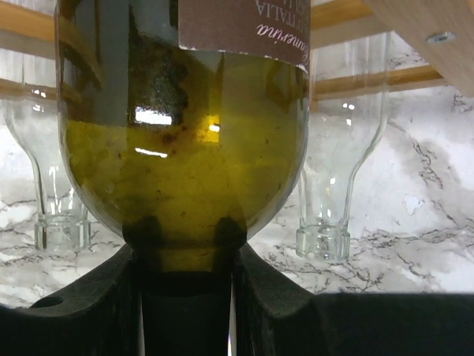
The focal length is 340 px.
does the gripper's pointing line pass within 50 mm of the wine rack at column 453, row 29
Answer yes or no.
no
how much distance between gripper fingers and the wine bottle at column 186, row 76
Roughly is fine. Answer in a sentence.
The gap from the gripper tips to the wine bottle at column 186, row 76 is around 81 mm.
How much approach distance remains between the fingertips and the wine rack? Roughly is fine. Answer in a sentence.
The axial distance from the jaws to the wine rack is 17 mm.
